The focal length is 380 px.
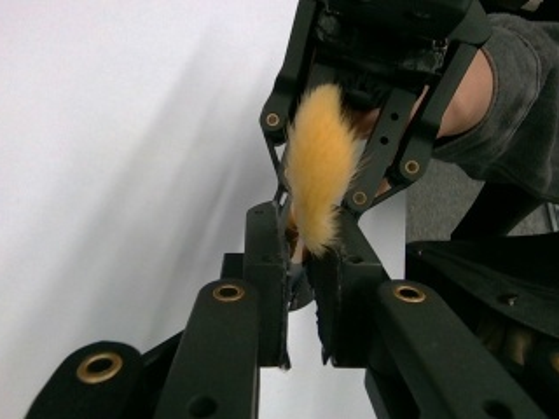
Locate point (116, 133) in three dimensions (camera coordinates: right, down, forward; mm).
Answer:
(-125, -58, 282)

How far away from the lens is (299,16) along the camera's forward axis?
148 millimetres

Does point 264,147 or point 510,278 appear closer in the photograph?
point 264,147

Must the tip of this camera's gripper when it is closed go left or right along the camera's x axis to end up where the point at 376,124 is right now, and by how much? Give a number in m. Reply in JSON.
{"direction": "right", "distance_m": 0.034}

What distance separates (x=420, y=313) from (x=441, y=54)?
0.394 feet

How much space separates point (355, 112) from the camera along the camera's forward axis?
6.77 inches

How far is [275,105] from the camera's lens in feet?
0.50

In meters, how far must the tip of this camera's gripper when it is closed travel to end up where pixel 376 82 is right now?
0.08

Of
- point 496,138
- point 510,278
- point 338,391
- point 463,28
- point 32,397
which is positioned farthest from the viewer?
point 510,278

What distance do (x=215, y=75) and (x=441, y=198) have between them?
3.241 ft

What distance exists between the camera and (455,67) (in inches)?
5.98

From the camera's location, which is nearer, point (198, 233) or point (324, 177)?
point (324, 177)

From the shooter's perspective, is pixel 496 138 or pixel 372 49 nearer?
pixel 372 49

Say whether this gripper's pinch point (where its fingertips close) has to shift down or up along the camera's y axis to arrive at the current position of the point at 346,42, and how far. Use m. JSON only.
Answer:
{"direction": "up", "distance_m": 0.071}

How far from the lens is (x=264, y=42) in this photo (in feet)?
1.25

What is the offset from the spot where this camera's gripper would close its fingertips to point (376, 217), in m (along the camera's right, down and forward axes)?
(0.069, 0.000, 0.182)

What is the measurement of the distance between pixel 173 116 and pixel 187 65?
65mm

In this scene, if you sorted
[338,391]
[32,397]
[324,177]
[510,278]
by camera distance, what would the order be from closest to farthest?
[324,177], [32,397], [338,391], [510,278]

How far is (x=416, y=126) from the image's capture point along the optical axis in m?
0.16

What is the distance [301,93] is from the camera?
16.1 cm

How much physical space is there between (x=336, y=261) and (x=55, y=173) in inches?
9.51

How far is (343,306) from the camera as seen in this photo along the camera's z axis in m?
0.08

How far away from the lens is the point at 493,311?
1.143ft

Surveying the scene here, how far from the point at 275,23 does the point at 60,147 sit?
258 millimetres

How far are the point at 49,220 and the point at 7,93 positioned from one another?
0.12 meters

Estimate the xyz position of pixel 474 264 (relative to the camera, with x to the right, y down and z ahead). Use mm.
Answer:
(203, 58, 404)

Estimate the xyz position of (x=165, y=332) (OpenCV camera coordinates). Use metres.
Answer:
(-0.067, 0.072, 0.216)
